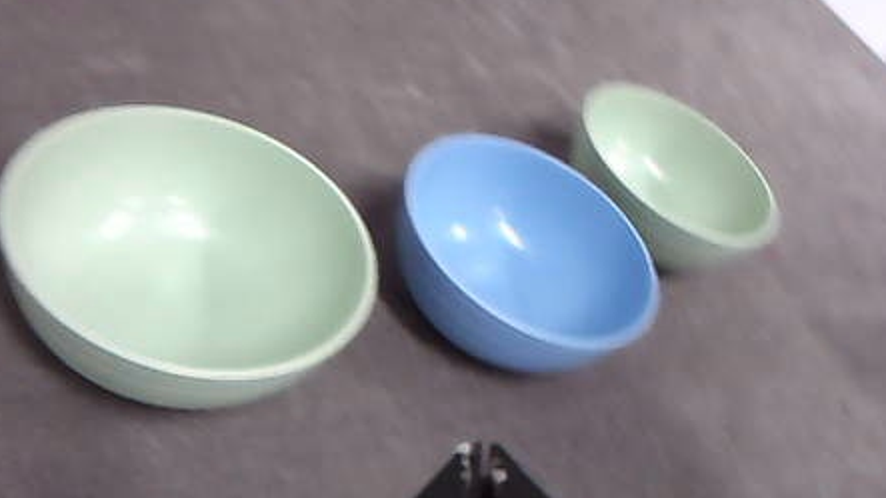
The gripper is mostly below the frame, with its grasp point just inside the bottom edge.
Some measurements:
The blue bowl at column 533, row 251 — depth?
Roughly 501 mm.
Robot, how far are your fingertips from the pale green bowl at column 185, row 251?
Roughly 302 mm.
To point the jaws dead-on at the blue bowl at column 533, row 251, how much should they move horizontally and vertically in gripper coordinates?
29 mm right, 82 mm down.
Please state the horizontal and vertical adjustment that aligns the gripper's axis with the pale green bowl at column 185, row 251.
130 mm left, 51 mm down.
